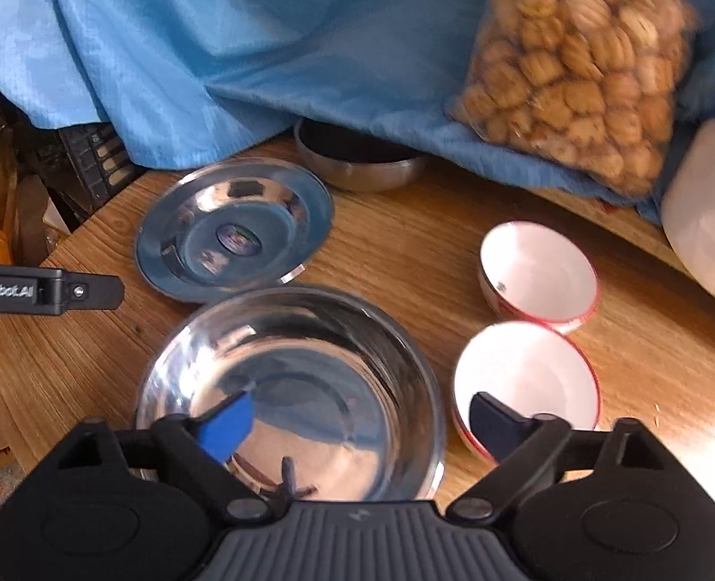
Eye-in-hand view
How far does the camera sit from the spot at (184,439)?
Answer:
7.5cm
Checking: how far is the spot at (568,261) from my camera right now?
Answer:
25.0cm
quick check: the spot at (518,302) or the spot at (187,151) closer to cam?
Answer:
The spot at (518,302)
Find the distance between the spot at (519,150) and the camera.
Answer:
25.3cm
